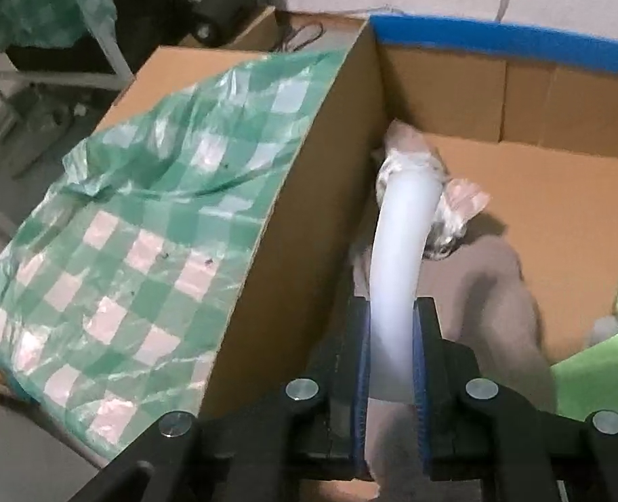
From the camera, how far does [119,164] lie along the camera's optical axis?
1.173 feet

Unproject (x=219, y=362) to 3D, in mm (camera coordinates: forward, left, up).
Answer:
(159, 36, -44)

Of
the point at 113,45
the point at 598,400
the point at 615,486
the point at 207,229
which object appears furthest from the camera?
the point at 113,45

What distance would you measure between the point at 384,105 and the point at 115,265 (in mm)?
266

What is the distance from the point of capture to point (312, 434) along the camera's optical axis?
7.6cm

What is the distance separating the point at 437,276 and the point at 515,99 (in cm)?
14.5

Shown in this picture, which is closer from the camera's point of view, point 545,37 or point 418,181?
point 418,181

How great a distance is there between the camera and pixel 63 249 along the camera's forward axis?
1.170 ft

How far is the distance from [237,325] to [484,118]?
0.235 metres

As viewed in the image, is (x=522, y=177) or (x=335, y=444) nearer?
(x=335, y=444)

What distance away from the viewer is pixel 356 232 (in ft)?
0.924

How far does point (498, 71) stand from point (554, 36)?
1.96 inches

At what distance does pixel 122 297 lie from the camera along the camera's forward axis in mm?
330

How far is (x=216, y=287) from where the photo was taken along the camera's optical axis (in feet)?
1.052

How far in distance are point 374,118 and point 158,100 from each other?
9.17 inches

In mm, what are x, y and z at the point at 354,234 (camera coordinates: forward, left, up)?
(280, -31, 11)

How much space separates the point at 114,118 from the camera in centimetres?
41.3

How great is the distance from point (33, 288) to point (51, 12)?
0.501 meters

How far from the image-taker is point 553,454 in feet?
0.203

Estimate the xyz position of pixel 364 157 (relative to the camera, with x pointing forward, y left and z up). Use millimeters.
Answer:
(277, -38, 64)

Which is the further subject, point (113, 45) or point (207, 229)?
point (113, 45)

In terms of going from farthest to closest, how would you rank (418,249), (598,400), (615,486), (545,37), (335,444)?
(545,37)
(598,400)
(418,249)
(335,444)
(615,486)

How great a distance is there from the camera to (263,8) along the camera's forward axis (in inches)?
36.53
